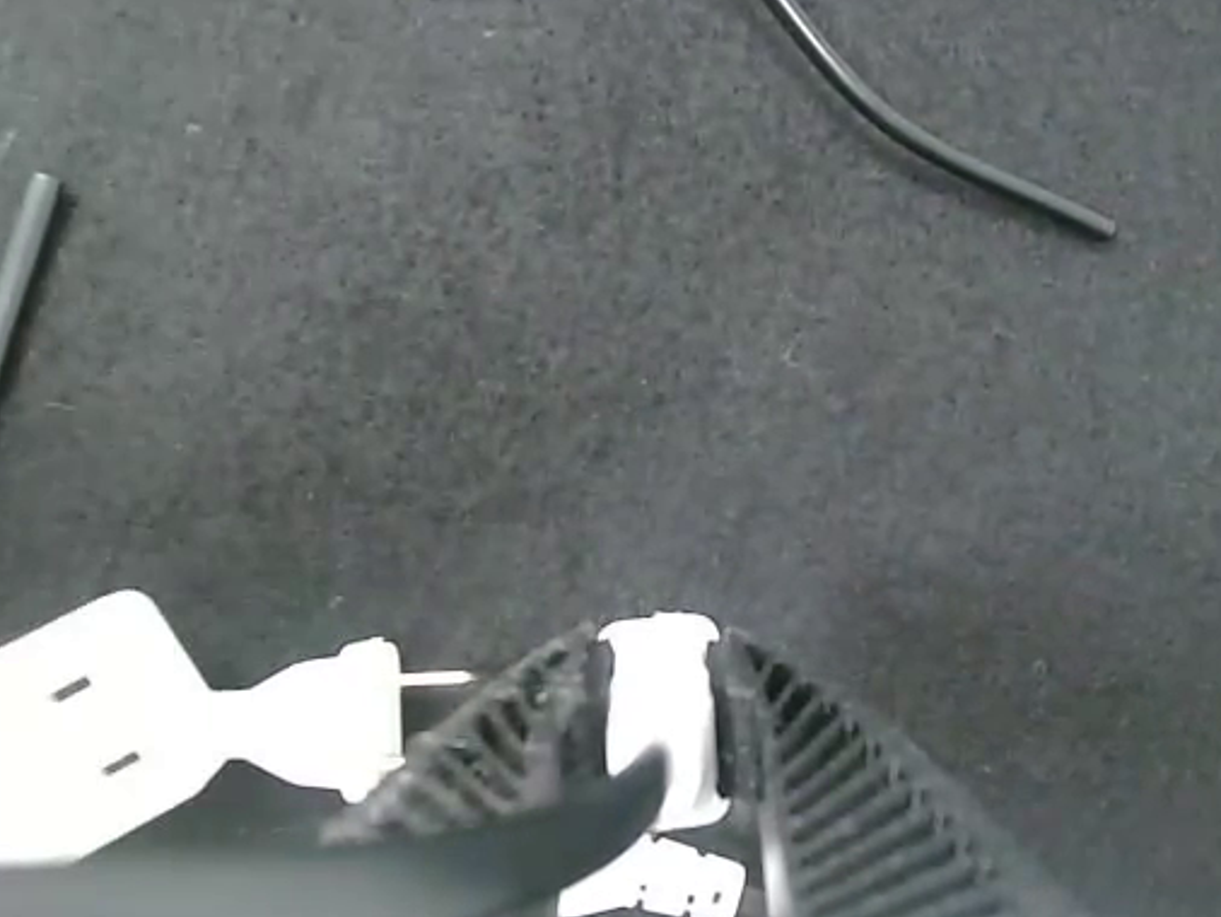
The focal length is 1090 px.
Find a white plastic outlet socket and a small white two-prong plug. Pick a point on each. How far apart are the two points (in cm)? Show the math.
White plastic outlet socket: at (88, 725), depth ≈ 16.8 cm
Small white two-prong plug: at (662, 729), depth ≈ 12.7 cm
Gap across the image ≈ 9.1 cm
Depth gap = 16.8 − 12.7 = 4.1 cm
Straight-line distance = √(gap across the image² + depth gap²) = √(9.1² + 4.1²) = 10.0 cm
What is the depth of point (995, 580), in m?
0.182
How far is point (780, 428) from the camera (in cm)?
18.6
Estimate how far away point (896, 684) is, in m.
0.179
